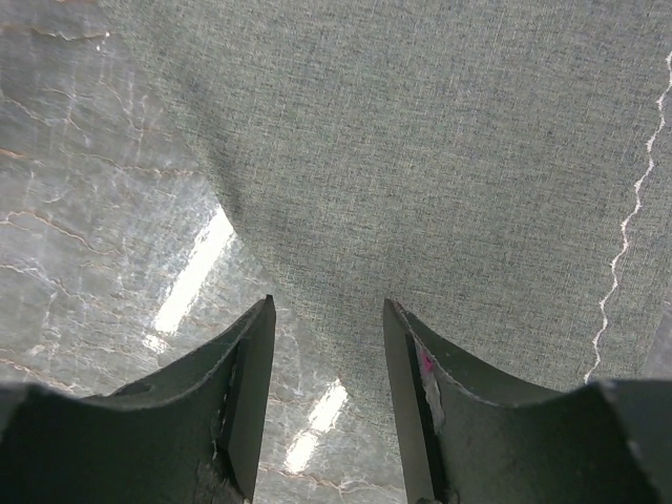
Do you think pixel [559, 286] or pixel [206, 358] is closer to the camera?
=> Pixel [206, 358]
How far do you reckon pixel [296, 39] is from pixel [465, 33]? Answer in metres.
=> About 0.096 m
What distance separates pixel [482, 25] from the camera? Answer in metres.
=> About 0.231 m
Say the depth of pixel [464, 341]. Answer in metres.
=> About 0.245 m
